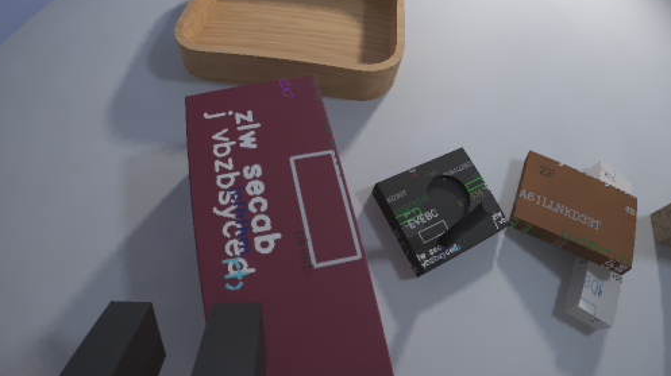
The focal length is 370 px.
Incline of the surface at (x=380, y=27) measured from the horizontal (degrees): 0 degrees
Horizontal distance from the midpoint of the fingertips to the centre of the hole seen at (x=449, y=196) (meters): 0.141 m
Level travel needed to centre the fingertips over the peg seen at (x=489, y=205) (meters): 0.123 m
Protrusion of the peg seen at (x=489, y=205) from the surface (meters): 0.053 m
